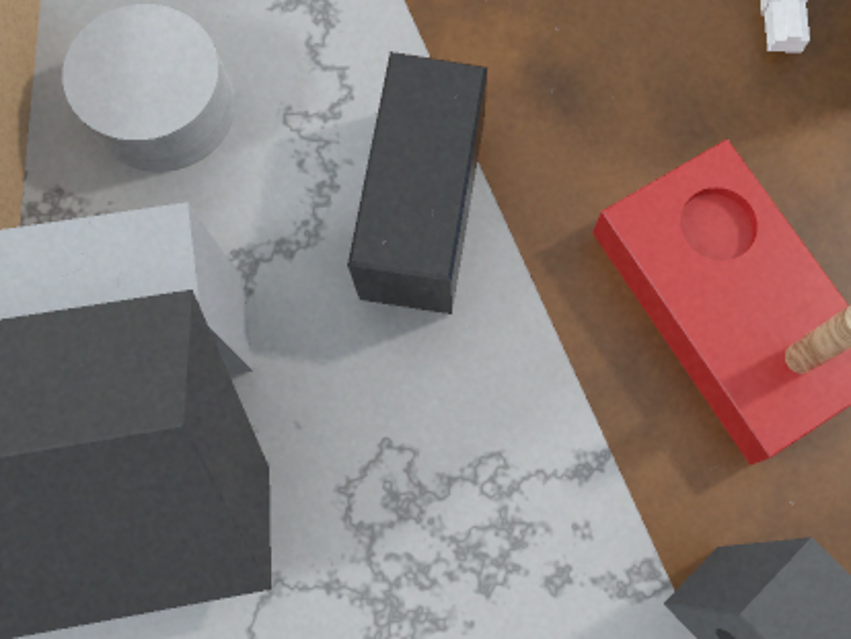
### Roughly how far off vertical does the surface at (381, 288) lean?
0°.

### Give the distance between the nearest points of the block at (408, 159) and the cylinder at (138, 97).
5 cm.

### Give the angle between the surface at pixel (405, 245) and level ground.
0°.

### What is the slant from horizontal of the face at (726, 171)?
0°.

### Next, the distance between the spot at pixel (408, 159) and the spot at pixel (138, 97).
9 cm.

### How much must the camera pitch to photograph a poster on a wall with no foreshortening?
73°.

